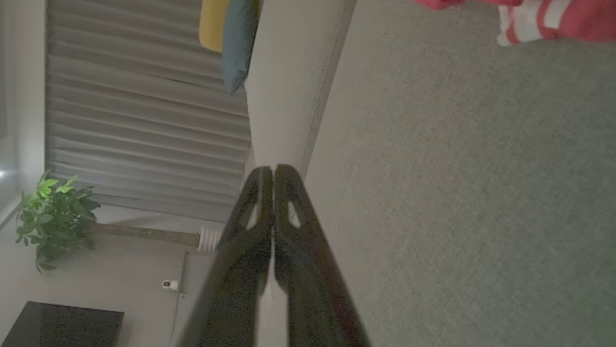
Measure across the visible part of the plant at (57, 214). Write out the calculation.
True size ≈ 75.9 cm
Edges: (49, 269), (62, 183)
Size in the image = √((62 − 49)² + (269 − 183)²) = 87 px
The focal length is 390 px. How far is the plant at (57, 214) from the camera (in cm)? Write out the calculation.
Distance = focal length × true size ÷ size in the image = 390 × 75.9 ÷ 87 = 340.2 cm
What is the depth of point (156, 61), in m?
3.80
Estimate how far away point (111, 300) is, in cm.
317.0
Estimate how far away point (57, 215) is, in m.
3.41
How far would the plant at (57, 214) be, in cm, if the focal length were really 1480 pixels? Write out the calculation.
Distance = focal length × true size ÷ size in the image = 1480 × 75.9 ÷ 87 = 1291.2 cm
